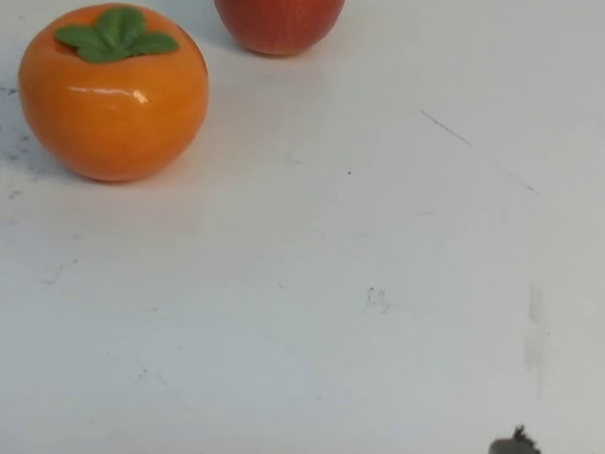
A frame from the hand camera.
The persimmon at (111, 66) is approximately 3.1 inches in width.
